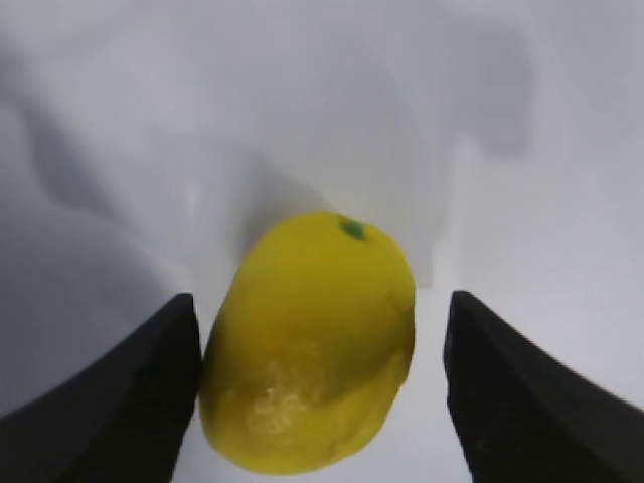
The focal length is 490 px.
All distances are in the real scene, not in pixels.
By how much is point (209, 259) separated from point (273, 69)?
58 mm

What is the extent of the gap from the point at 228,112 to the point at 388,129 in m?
0.043

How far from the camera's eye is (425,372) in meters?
0.151

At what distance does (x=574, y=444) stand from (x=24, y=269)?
0.156 metres

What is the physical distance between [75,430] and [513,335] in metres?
0.076

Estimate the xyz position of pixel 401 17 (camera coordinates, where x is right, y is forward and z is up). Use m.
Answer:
(0.019, 0.123, 0.051)

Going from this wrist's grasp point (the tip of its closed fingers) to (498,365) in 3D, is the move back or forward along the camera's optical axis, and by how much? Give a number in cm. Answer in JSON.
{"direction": "back", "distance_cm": 3.3}

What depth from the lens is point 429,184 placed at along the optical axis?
13.4 cm

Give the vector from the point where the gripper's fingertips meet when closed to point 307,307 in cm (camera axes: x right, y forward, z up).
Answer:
(-0.2, -1.6, 0.7)

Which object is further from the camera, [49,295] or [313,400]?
[49,295]

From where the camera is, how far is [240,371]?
105 millimetres

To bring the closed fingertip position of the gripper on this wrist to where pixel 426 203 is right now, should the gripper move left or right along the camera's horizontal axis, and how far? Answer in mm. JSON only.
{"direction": "right", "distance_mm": 29}

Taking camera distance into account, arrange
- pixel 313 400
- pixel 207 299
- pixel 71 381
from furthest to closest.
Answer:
pixel 207 299
pixel 313 400
pixel 71 381

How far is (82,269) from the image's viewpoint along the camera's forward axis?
15.3 centimetres

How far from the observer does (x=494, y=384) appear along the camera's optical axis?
0.090 m

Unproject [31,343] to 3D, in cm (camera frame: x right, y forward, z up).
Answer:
(-9.6, 16.3, -4.0)

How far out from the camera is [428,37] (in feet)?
0.405

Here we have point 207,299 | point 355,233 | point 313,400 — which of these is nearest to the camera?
point 313,400

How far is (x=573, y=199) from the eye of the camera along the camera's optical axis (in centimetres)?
13.1

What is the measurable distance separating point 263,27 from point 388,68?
0.034m

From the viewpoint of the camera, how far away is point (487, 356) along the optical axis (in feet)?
0.306

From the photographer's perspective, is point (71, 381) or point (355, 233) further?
point (355, 233)

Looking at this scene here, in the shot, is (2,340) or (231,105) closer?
(231,105)

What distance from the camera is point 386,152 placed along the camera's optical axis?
0.133 metres

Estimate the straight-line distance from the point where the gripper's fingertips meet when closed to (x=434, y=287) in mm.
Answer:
40

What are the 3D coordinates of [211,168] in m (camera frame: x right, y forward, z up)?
(-0.032, 0.140, 0.015)

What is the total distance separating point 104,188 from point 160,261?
0.027 m
